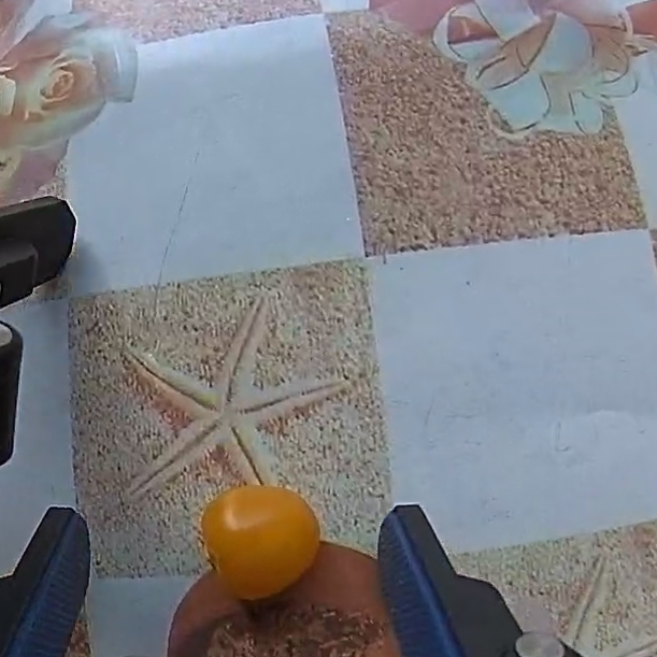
Give your best guess for how wide the orange-yellow tomato at [261, 532] is.
Answer: 2.1 centimeters
